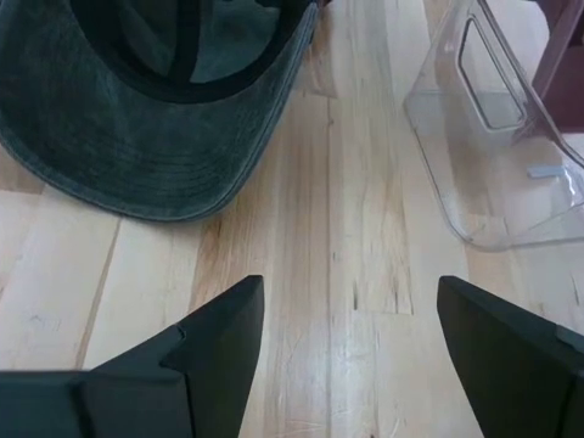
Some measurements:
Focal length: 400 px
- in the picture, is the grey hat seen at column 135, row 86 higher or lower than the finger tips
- In the picture, the grey hat seen at column 135, row 86 appears higher than the finger tips.
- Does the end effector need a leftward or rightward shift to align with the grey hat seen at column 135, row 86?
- I'm going with left.
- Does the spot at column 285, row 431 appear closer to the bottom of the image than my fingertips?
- Yes.
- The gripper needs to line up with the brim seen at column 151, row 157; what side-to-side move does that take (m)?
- Estimate: 0.104 metres left.
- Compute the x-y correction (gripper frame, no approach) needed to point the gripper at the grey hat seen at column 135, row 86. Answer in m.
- Shift 0.118 metres left and 0.048 metres up.
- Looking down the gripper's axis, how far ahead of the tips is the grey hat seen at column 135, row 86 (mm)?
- Close to 152 millimetres.
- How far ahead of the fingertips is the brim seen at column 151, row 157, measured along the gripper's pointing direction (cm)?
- Roughly 12.8 centimetres ahead of the tips.
